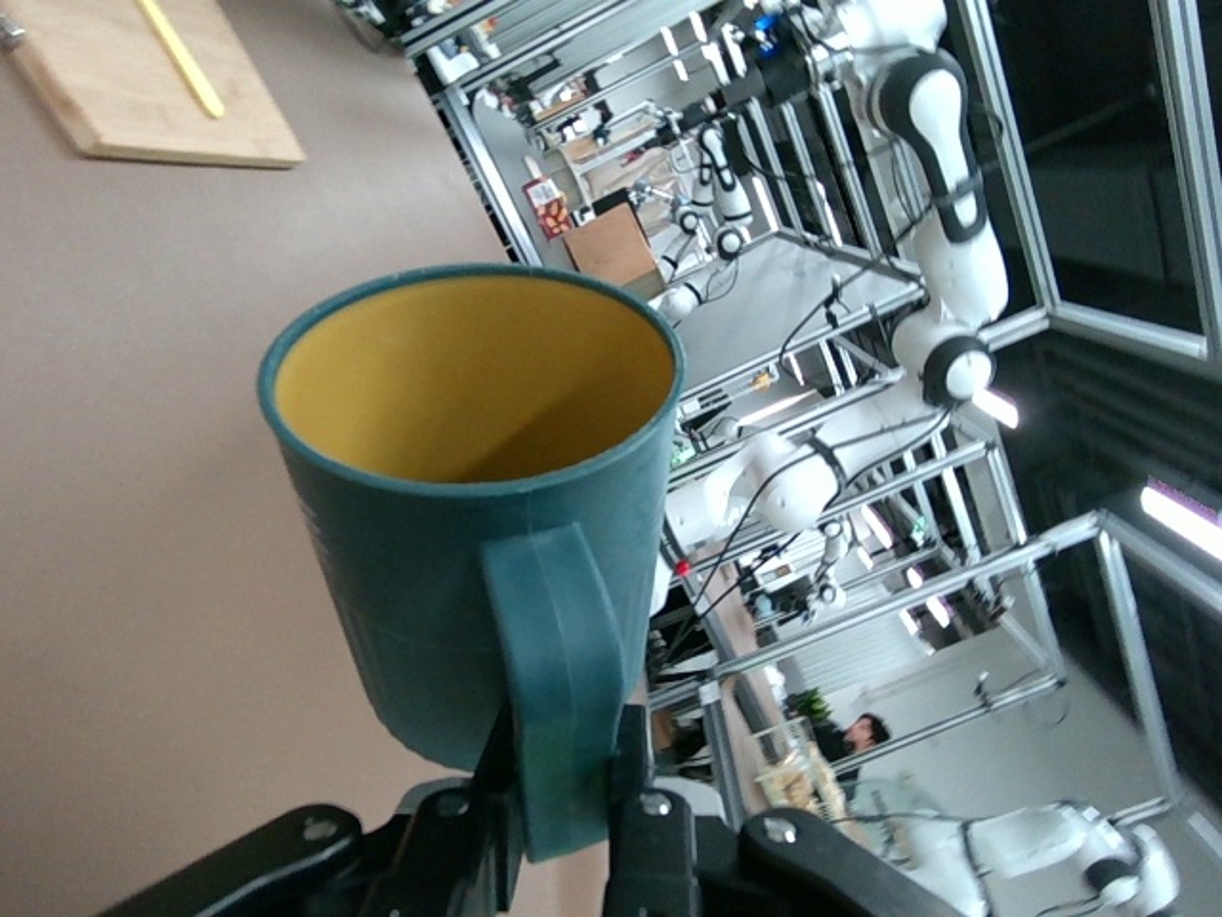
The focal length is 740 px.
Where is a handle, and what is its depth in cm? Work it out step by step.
Location: (548, 597)
Opposite edges: (511, 699), (622, 682)
Apparent span = sqrt((622 - 511)^2 + (699 - 682)^2) = 112 px
Real span: about 1.8 cm
Depth = focal length * real span / apparent span = 740 * 1.8 / 112 = 11.9 cm
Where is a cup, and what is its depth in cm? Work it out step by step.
Location: (468, 415)
Opposite edges: (420, 753), (484, 266)
Apparent span = sqrt((484 - 420)^2 + (753 - 266)^2) = 491 px
Real span: about 10.6 cm
Depth = focal length * real span / apparent span = 740 * 10.6 / 491 = 16.0 cm
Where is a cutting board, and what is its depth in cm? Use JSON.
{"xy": [96, 62], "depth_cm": 48.2}
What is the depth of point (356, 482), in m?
0.11
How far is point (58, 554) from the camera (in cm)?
32.3
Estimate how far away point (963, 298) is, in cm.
111.7
